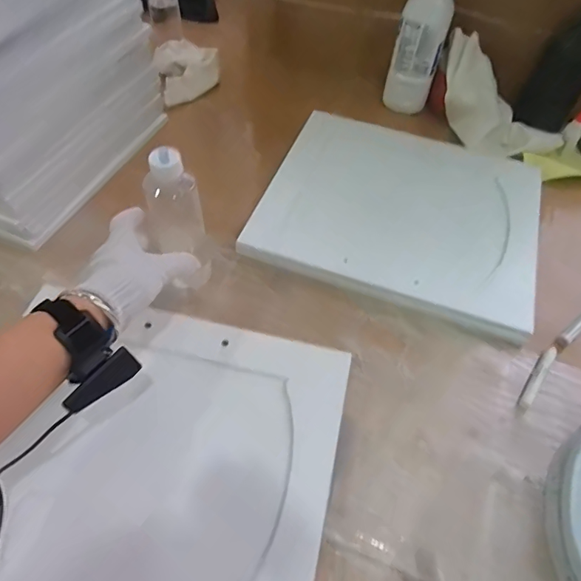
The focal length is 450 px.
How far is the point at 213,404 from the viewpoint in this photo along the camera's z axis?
0.500m

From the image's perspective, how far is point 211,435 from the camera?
48.3 centimetres

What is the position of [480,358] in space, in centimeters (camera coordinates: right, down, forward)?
(22.8, 8.1, 54.2)

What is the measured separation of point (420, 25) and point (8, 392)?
762mm

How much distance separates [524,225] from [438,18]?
36.3 cm

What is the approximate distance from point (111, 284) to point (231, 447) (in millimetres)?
208

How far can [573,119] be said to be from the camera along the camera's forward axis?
73.5 cm

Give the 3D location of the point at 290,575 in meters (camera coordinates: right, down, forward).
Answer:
(0.000, 0.255, 0.404)

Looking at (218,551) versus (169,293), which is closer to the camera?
(218,551)

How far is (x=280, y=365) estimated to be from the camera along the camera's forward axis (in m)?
0.521

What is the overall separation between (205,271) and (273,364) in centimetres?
16.3

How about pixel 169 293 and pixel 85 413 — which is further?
pixel 169 293

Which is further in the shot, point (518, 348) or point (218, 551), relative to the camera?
point (518, 348)

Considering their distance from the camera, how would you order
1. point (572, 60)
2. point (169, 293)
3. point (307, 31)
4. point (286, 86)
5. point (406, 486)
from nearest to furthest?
point (406, 486) < point (169, 293) < point (572, 60) < point (307, 31) < point (286, 86)

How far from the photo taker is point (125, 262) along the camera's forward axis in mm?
434

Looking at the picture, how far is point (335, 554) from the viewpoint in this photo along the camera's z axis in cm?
42.7

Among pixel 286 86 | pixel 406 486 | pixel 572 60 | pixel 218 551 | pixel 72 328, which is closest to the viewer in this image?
pixel 72 328

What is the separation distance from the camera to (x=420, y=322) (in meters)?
0.565

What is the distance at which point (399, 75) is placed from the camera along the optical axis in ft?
2.623

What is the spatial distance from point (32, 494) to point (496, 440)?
477mm

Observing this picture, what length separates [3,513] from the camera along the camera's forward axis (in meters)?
0.415

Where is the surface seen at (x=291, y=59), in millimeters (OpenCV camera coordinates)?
(2, -495, 966)

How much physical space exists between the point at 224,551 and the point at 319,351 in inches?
8.91
